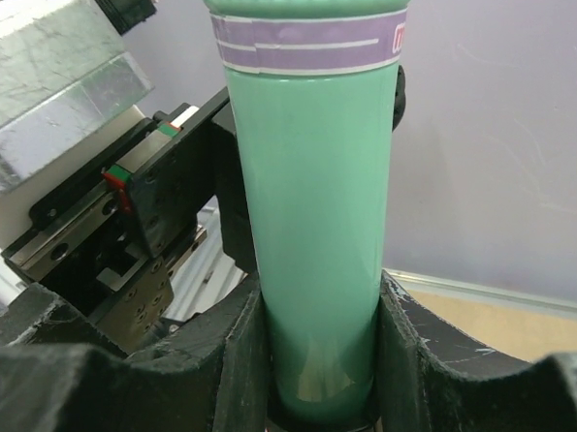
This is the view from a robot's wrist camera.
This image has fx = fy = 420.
<question>Could you figure out which of the spot at pixel column 54, row 128 and the spot at pixel column 418, row 134 is farther away?
Options: the spot at pixel column 54, row 128 | the spot at pixel column 418, row 134</question>
<answer>the spot at pixel column 418, row 134</answer>
<question>Could you figure out which of the spot at pixel column 176, row 62 and the spot at pixel column 414, row 14 is farther away?
Options: the spot at pixel column 414, row 14 | the spot at pixel column 176, row 62</question>
<answer>the spot at pixel column 176, row 62</answer>
<question>Looking at this photo, what's the depth of the spot at pixel column 104, row 145?
Options: 14.2cm | 27.5cm</question>
<answer>14.2cm</answer>
<question>What's the 3D distance the spot at pixel column 128, row 135 to the spot at pixel column 418, row 134?
Options: 40.1cm | 11.6cm | 21.6cm</question>
<answer>40.1cm</answer>
<question>Check whether the distance from the camera to the spot at pixel column 128, row 135 exceeds 23cm.
Options: No | Yes</question>
<answer>No</answer>
<question>I want to know how far the spot at pixel column 191, row 127 is from the camera.
Options: 15.1cm | 23.2cm | 9.8cm</question>
<answer>15.1cm</answer>
<question>Taking depth into account, what's the distance between the spot at pixel column 191, row 127 and the spot at pixel column 176, row 62?
Options: 40.1cm | 63.4cm</question>
<answer>40.1cm</answer>
<question>Based on this photo, what's the distance between the spot at pixel column 54, row 128 and the spot at pixel column 414, row 14?
Options: 74.8cm | 39.9cm | 140.5cm | 263.9cm</question>
<answer>39.9cm</answer>
